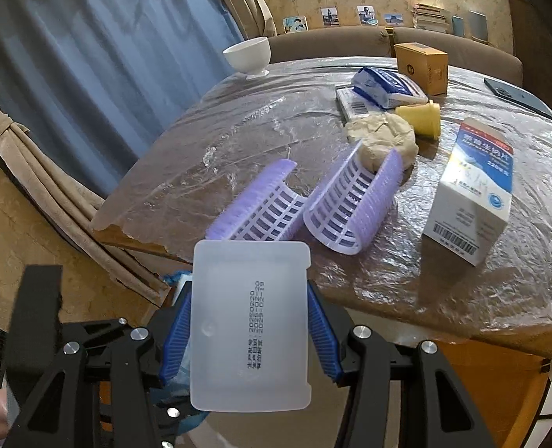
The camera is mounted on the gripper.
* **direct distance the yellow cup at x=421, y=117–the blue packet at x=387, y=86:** 4.2 cm
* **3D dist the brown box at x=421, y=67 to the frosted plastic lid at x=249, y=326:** 29.6 cm
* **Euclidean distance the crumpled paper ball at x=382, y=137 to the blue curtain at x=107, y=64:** 93.5 cm
